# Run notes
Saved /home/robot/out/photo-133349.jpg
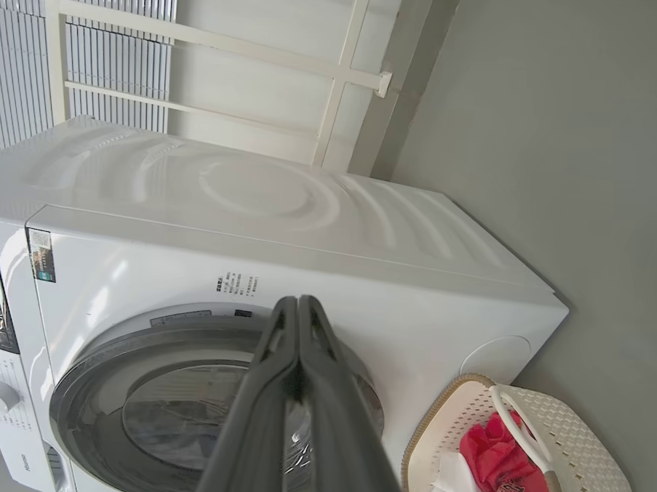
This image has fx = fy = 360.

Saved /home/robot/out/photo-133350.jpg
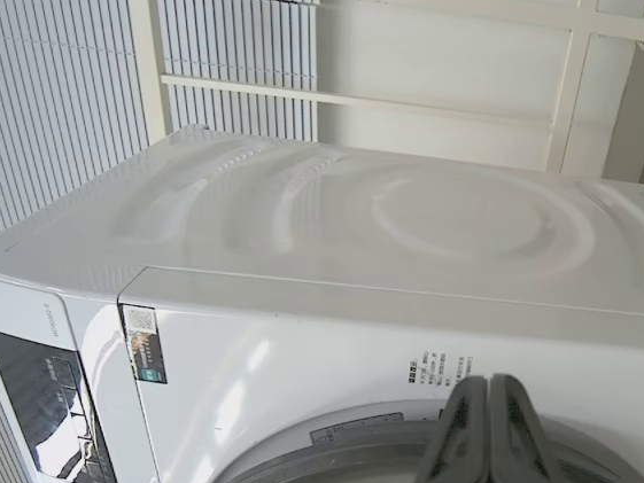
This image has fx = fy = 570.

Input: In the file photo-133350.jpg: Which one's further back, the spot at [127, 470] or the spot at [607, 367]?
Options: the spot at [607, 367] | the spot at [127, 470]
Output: the spot at [127, 470]
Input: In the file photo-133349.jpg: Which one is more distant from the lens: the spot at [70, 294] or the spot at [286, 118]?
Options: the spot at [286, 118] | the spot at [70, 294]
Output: the spot at [286, 118]
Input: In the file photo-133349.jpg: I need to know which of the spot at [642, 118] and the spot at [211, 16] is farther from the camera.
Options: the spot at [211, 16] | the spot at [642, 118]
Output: the spot at [211, 16]
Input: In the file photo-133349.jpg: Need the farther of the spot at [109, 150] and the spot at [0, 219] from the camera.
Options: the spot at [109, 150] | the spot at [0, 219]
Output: the spot at [109, 150]
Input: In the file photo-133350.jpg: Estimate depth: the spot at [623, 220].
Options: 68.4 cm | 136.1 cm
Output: 68.4 cm
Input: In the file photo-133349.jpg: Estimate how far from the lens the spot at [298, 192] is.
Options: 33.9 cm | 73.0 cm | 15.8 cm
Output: 73.0 cm
